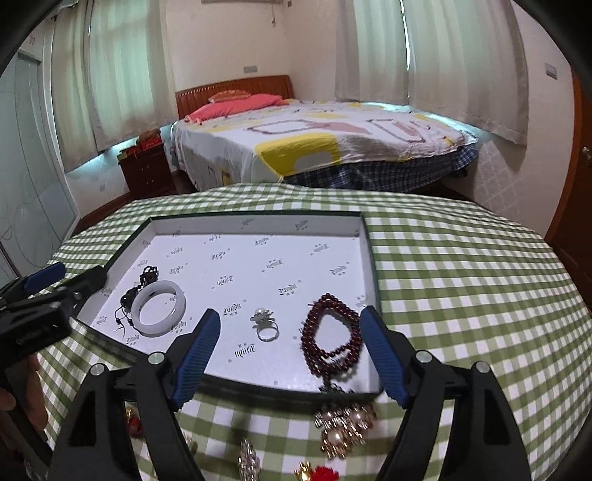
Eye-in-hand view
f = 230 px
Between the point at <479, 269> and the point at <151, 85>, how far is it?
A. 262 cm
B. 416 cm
A

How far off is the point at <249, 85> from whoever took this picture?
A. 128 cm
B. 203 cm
B

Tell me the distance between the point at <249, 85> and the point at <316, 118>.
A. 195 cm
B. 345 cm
A

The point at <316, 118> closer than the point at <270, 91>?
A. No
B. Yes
B

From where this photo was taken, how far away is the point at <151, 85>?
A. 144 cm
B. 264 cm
A

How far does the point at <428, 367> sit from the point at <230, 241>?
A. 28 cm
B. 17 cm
A

